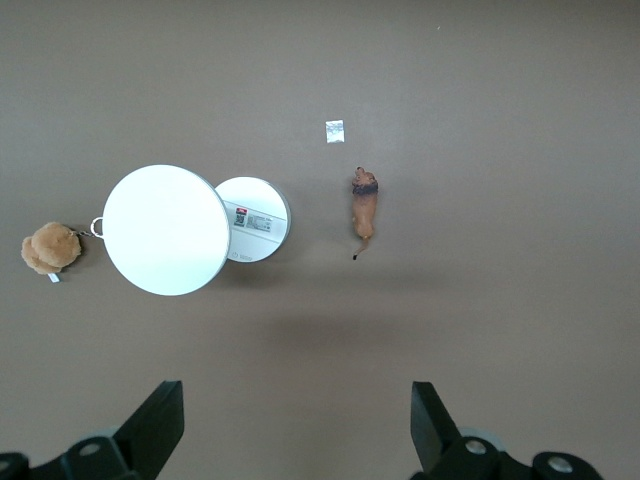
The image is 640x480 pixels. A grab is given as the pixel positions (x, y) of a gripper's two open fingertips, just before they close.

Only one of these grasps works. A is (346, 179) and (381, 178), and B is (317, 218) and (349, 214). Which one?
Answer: A

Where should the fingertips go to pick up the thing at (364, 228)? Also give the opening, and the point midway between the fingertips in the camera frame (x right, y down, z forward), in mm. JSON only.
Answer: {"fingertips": [[345, 205], [383, 205]], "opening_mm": 50, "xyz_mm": [55, -52, 516]}

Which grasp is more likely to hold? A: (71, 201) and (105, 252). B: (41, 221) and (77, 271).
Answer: B

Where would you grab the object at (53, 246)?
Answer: [[45, 222], [66, 275]]

